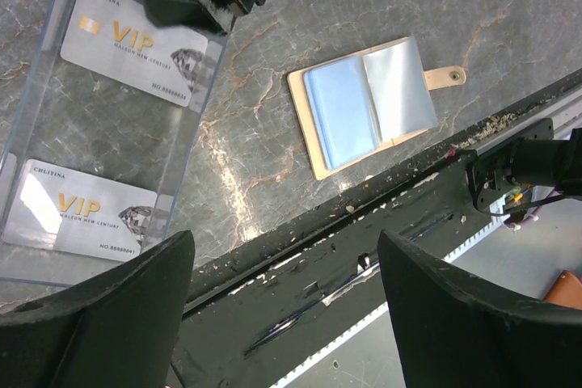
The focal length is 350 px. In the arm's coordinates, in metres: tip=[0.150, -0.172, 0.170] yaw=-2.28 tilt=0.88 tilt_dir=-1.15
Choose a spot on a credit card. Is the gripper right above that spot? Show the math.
Credit card: at (145, 56)
Spot straight below the gripper: (196, 199)
Error right in the picture ≈ -0.036 m
Error up in the picture ≈ 0.110 m
Picture right, in the arm's axes = (cos(yaw), sin(yaw)) = (cos(-2.28), sin(-2.28)) = (-0.651, -0.759)
Picture up, in the arm's axes = (-sin(yaw), cos(yaw)) = (0.759, -0.651)
Move = error right × picture right + error up × picture up = -0.036 × (-0.651, -0.759) + 0.110 × (0.759, -0.651) = (0.107, -0.044) m
New position = tip + move = (0.150, -0.172) + (0.107, -0.044) = (0.257, -0.216) m
Distance to move = √(0.107² + (-0.044)²) = 0.116 m
Lined up (within 0.02 m)? 0.116 ≥ 0.02, so no
